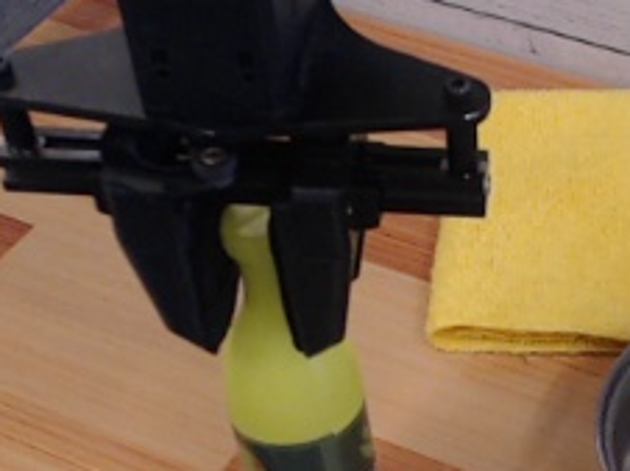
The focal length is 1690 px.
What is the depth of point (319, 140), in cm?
33.4
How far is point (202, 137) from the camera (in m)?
0.323
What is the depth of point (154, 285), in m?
0.356
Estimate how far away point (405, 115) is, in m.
0.322
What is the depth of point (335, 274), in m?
0.347
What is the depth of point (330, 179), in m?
0.332
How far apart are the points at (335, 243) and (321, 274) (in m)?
0.010
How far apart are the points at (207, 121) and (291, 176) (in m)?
0.023
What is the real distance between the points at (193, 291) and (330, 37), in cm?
6.2
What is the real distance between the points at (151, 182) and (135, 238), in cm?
1.4
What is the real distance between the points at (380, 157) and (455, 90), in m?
0.024
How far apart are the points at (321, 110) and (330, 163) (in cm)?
1.4
